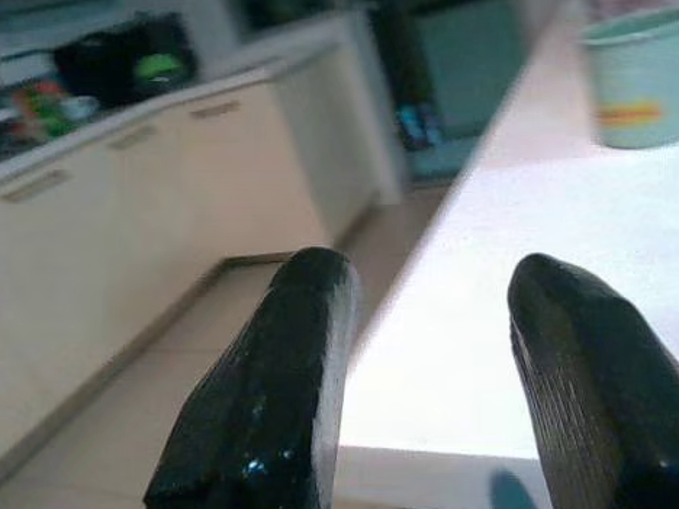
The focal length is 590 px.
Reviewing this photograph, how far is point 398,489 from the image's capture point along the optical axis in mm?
244

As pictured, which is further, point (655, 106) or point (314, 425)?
point (655, 106)

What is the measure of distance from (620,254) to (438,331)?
0.10 metres

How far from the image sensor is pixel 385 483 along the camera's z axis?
245 millimetres

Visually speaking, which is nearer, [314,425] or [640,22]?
[314,425]

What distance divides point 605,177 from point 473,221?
3.63 inches

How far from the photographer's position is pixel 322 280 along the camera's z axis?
0.273ft

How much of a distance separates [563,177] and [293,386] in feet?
1.24

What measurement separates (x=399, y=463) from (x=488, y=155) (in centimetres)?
31.6

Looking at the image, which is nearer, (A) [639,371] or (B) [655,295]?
(A) [639,371]

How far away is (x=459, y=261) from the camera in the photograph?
0.34m

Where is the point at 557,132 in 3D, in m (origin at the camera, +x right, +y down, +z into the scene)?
(0.182, -0.102, 0.476)

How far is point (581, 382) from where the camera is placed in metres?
0.07

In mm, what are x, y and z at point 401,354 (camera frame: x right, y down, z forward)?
(30, 47, 283)

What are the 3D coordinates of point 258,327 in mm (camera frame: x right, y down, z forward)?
(-10, 9, 75)

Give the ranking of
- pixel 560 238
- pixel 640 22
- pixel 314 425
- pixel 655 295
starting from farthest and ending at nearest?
pixel 640 22 → pixel 560 238 → pixel 655 295 → pixel 314 425

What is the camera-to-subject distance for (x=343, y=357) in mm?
85

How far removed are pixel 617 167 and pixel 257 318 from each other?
0.37m

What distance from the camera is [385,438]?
0.781 ft

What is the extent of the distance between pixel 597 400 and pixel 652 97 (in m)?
0.38

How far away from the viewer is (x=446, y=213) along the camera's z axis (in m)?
0.41

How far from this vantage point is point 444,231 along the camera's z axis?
388 millimetres

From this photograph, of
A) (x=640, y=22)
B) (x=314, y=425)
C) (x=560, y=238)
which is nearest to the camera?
(x=314, y=425)
